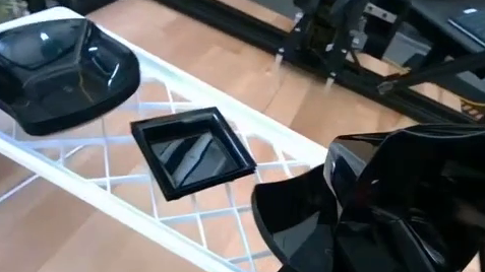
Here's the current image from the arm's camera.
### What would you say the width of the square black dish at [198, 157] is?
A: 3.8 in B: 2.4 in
B: 2.4 in

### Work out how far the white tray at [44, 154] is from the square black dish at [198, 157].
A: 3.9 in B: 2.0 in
A: 3.9 in

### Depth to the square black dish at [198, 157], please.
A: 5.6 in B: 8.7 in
B: 8.7 in

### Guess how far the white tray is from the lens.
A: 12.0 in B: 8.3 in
B: 8.3 in

